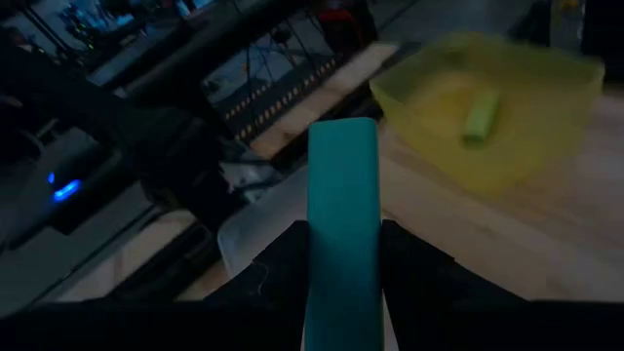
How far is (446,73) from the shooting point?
39.0 cm

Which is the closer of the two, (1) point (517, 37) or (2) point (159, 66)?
(1) point (517, 37)

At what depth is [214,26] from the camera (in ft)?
2.073

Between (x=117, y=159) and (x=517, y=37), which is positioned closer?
(x=517, y=37)

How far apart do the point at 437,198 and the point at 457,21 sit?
2344 mm

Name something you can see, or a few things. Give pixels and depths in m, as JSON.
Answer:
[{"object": "teal block", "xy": [342, 195], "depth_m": 0.099}, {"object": "lime block", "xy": [480, 115], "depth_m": 0.332}]

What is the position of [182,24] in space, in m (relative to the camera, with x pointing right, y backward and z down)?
(-0.270, -0.644, -0.311)

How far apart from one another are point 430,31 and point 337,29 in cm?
72.3

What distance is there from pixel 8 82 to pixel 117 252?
263mm

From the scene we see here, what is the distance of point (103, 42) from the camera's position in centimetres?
280.2

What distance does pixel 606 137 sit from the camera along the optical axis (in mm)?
271

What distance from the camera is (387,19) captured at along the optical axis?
107.02 inches

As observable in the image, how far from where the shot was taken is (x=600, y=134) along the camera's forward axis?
0.276 m

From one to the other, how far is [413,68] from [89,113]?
1.163 feet

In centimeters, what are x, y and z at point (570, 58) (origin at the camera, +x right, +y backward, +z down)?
(20.6, -25.2, -9.5)

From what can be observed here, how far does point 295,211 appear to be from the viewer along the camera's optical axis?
344mm

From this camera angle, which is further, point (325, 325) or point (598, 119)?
point (598, 119)

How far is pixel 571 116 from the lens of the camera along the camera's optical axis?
0.252m
